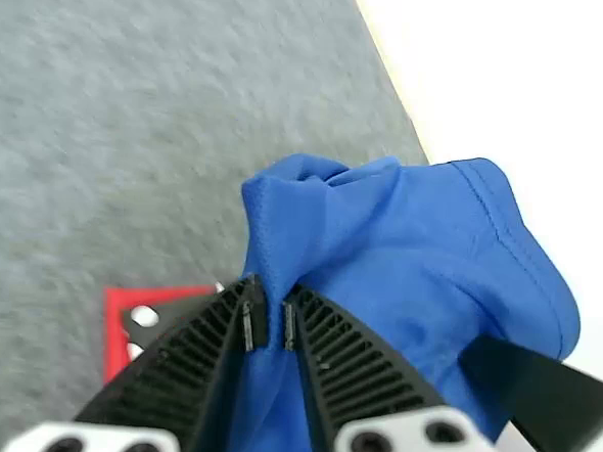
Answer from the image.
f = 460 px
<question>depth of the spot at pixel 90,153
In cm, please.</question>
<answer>32.7</answer>
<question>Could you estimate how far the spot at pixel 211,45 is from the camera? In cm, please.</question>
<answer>42.3</answer>
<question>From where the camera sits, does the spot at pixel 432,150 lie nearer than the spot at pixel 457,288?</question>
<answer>No</answer>
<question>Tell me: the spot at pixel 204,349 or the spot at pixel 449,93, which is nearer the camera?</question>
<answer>spot at pixel 204,349</answer>
